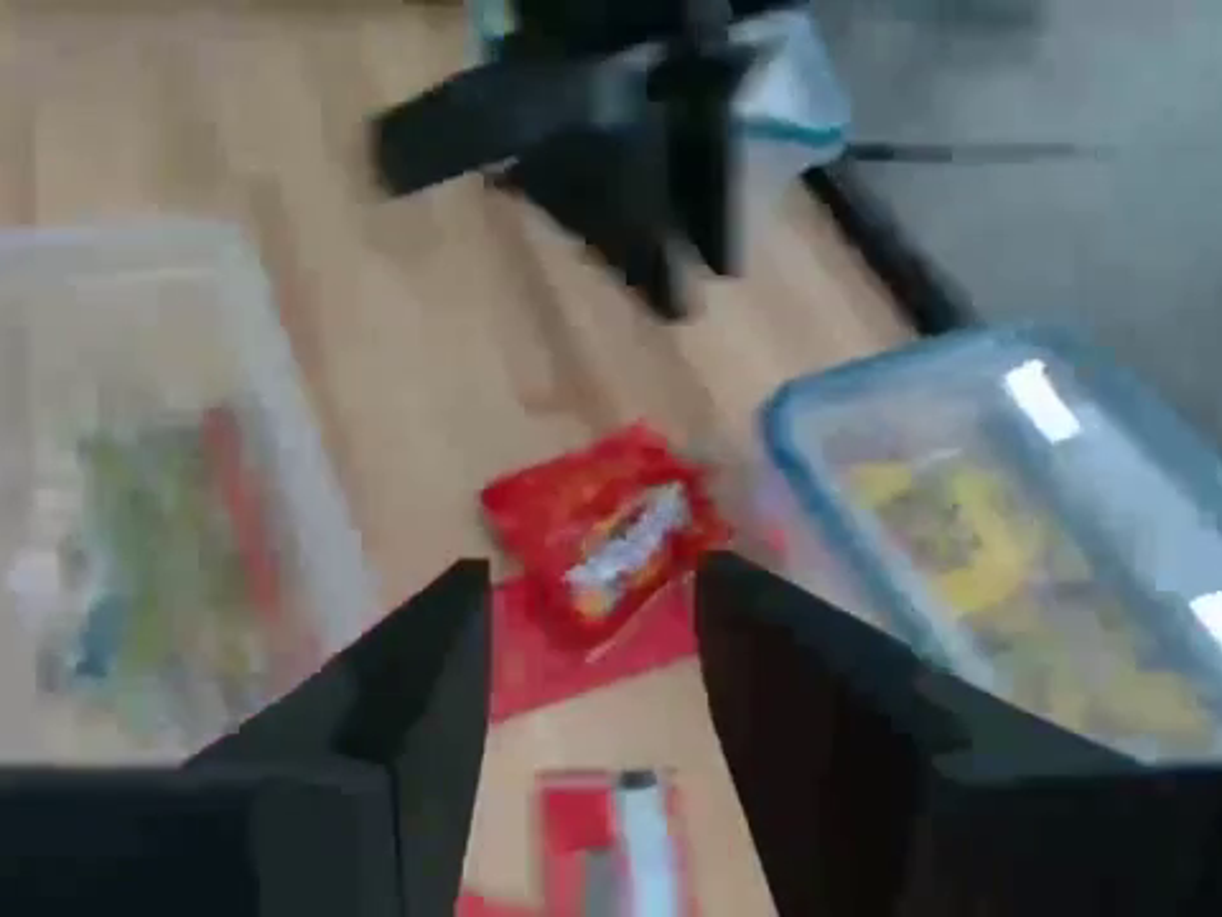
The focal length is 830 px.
Prompt: depth of the red candy packet seen at x=607, y=523
In inches, please. Tell me briefly.
Response: 11.9 in or so.

Prompt: Set the gripper width for the red candy packet seen at x=607, y=523: how wide is it in inches? Tell me briefly.
Response: 2.5 in, roughly.

